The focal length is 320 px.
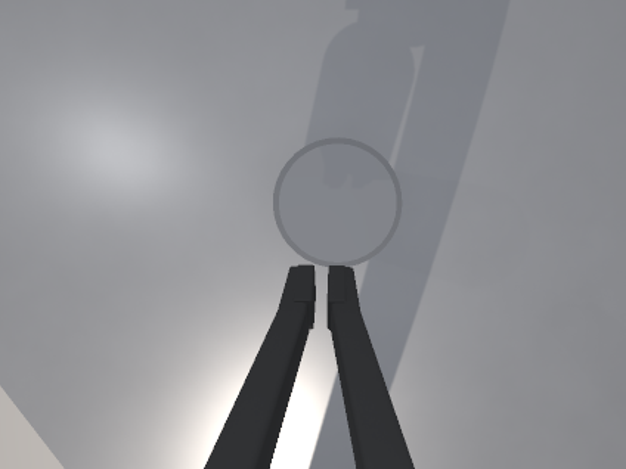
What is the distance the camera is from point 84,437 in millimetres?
321

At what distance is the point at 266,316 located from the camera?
0.300m

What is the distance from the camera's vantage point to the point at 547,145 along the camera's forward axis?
27.1cm

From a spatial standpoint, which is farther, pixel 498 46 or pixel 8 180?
pixel 8 180

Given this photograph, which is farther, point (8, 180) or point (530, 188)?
point (8, 180)

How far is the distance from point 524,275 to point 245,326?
0.268 meters

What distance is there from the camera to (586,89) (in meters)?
0.265

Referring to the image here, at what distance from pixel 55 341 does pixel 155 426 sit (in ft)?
0.406

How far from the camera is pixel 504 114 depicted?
0.271 m

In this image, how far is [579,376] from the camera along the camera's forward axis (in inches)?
11.42

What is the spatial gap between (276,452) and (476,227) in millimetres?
293

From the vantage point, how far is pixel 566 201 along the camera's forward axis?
275mm

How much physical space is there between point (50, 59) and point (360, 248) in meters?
0.309

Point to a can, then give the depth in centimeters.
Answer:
[337, 202], 17.7 centimeters

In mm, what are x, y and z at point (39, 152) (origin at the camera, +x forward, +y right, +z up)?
(296, -235, 70)

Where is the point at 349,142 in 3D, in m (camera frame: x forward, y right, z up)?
(0.175, 0.021, 0.051)

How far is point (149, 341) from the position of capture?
1.011 ft
